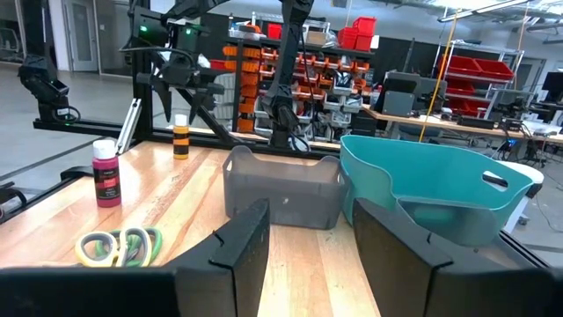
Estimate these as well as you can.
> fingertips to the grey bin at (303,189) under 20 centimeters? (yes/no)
No.
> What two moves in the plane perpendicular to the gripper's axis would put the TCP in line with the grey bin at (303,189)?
Right 1.9 centimeters, then down 13.3 centimeters.
